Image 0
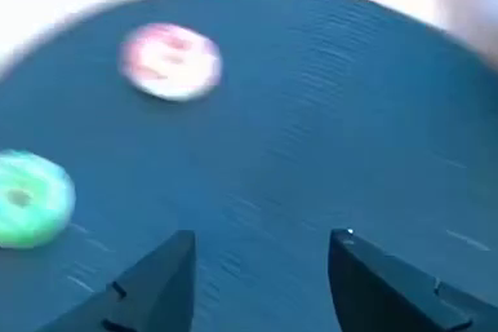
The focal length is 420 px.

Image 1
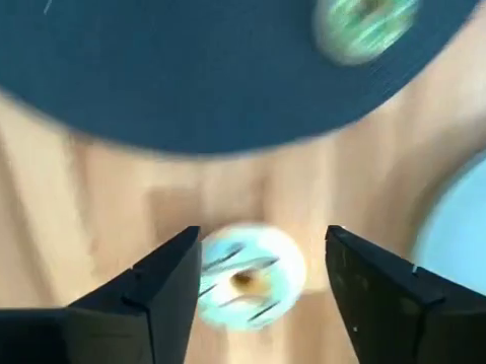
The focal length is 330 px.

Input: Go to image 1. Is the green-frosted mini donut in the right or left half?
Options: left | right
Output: right
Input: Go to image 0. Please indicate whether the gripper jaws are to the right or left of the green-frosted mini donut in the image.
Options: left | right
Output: right
